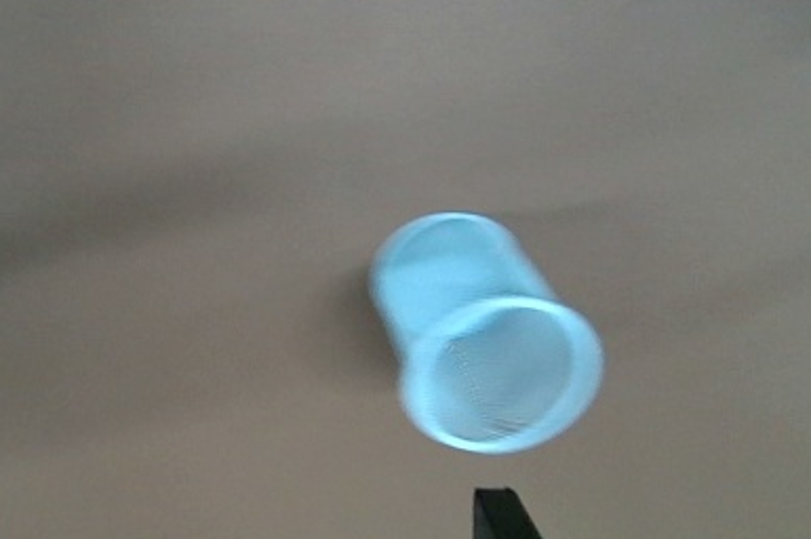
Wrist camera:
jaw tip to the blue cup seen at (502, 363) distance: 31.5 centimeters
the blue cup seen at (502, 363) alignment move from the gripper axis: 13.1 centimeters right, 5.8 centimeters down
